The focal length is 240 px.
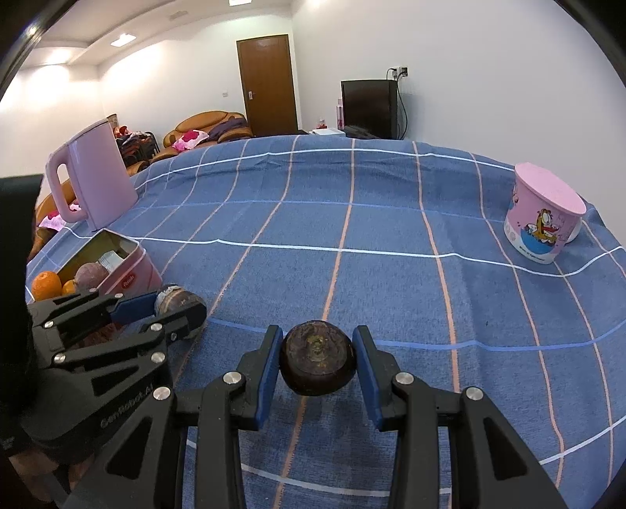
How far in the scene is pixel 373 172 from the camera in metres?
0.29

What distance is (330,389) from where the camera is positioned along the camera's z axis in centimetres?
10.1

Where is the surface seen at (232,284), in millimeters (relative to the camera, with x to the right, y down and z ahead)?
(-71, 13, 196)

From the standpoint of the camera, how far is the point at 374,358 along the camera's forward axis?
0.09 m

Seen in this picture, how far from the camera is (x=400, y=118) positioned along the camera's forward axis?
1274mm

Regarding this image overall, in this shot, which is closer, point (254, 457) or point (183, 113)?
point (254, 457)

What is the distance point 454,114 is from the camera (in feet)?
2.88

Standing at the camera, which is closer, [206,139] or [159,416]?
[159,416]

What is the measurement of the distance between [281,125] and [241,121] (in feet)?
3.32

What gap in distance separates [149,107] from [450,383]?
185.18 inches

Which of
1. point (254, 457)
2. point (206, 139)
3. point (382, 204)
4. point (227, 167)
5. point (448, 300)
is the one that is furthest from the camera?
point (206, 139)

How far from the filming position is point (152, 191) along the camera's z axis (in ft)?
1.30

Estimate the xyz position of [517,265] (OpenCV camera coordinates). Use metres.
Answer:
(0.207, -0.004, 0.181)

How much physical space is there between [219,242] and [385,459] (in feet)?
0.80

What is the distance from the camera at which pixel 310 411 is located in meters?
0.12

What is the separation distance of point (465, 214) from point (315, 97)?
336.7 centimetres

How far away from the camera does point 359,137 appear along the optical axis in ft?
5.33

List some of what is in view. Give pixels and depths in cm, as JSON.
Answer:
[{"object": "dark round fruit", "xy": [318, 362], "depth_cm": 10.2}]
